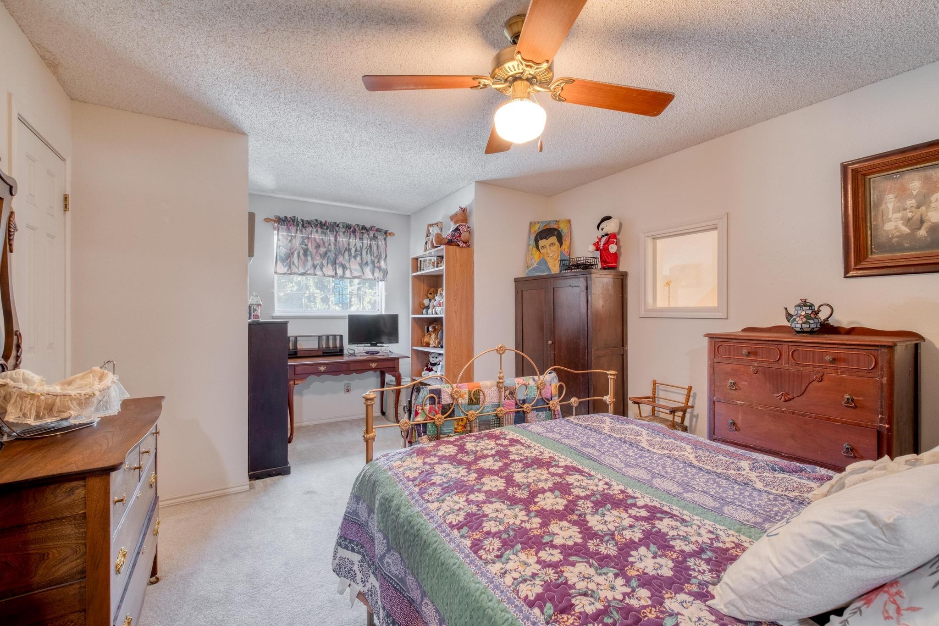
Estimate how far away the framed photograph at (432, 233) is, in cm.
385.2
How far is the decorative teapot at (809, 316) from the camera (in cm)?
219.0
